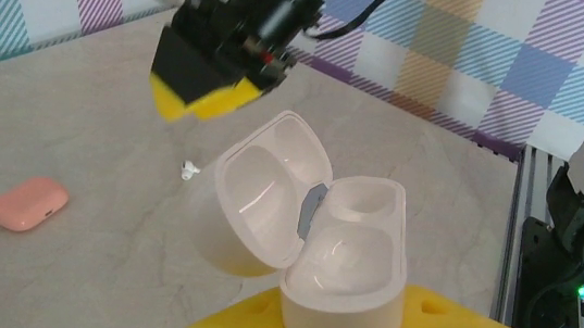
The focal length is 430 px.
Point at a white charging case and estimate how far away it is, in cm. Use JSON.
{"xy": [339, 320], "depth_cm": 6.1}
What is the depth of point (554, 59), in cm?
68.9
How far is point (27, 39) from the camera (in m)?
0.623
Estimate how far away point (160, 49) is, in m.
0.299
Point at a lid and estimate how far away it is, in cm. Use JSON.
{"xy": [262, 206], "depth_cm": 7.7}
